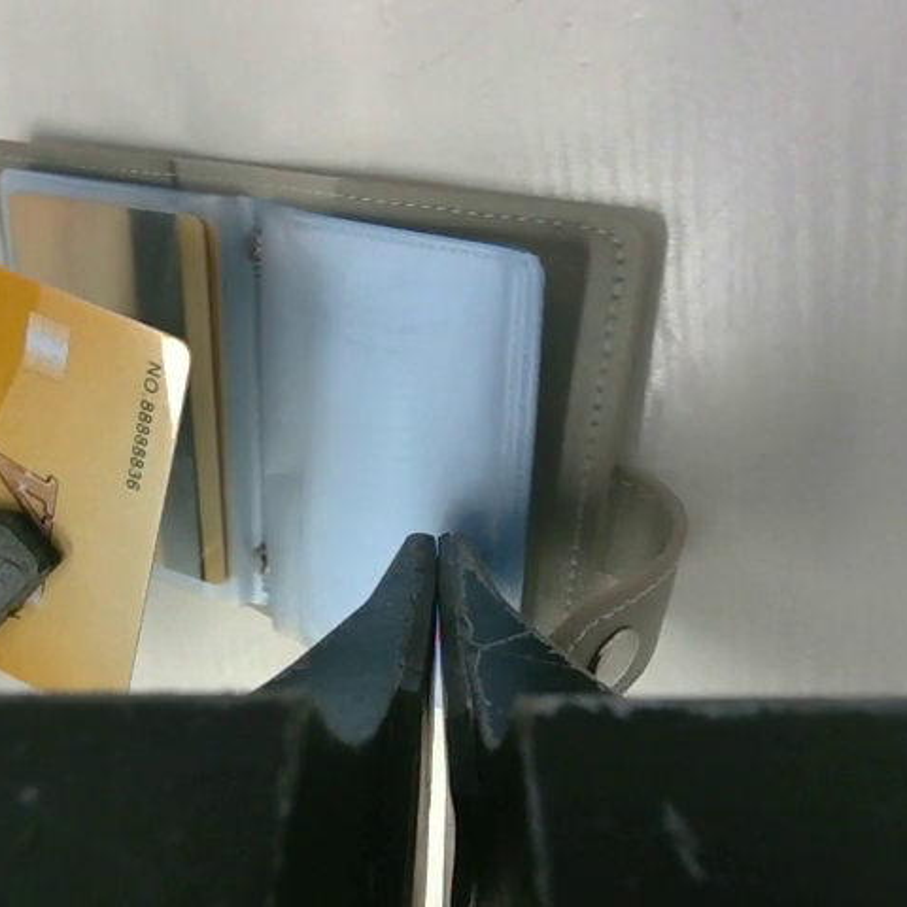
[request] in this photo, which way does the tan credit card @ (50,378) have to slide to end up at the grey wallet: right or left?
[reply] right
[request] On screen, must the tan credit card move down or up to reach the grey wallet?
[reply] down
